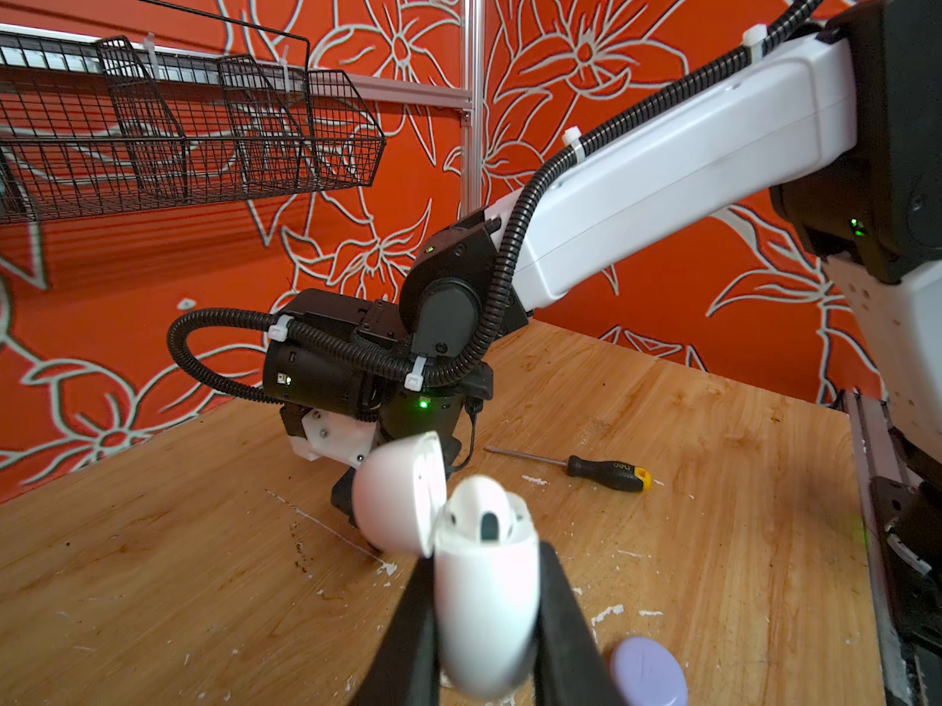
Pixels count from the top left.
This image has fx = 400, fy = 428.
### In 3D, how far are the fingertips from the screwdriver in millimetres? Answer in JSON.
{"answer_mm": 376}

